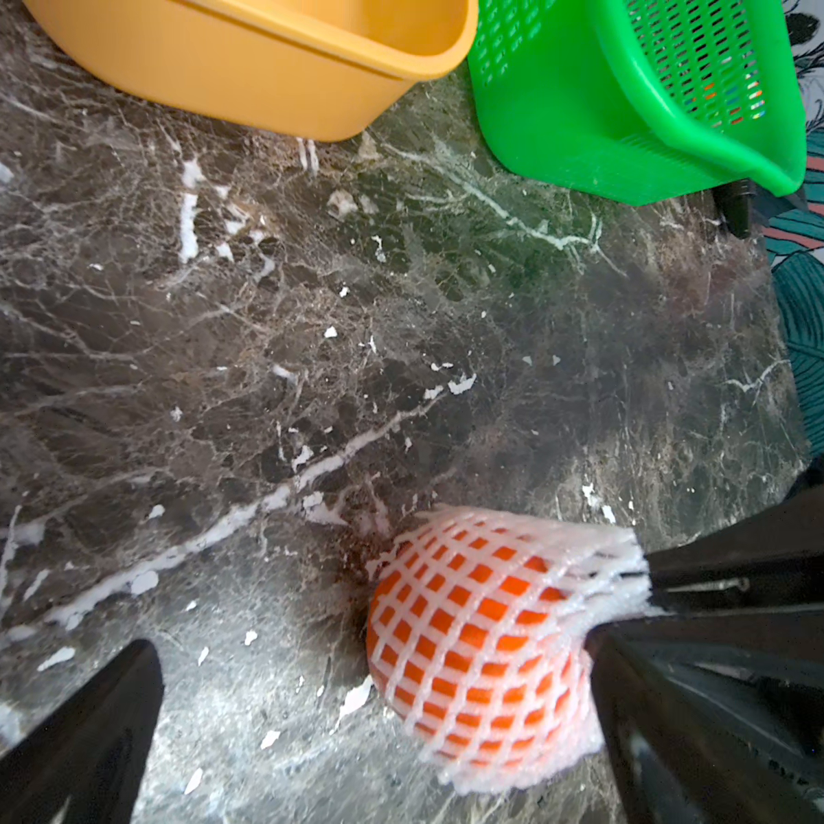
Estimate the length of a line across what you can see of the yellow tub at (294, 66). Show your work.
True size ~ 12.2 cm
Edges: (87, 70), (450, 70)
Size in the image = 450 - 87 = 363 px
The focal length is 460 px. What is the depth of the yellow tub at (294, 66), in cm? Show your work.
Distance = focal length * true size / size in the image = 460 * 12.2 / 363 = 15.5 cm
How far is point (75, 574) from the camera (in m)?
0.139
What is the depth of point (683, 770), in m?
0.068
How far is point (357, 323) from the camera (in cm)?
20.9
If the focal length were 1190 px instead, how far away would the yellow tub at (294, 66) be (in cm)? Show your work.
Distance = focal length * true size / size in the image = 1190 * 12.2 / 363 = 40.0 cm
